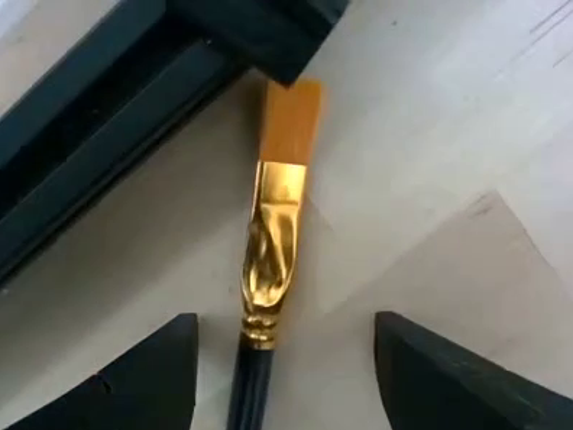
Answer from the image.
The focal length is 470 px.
Coming at the brush @ (274, 248) from the same side as the black frame rail @ (49, 173): is that the left or right in the camera image?
A: right B: left
B
If sunlight bounced off a mirror at the brush @ (274, 248) and landed on the black frame rail @ (49, 173), which way in the frame would the reflected light travel, left or right?
A: left B: right
A
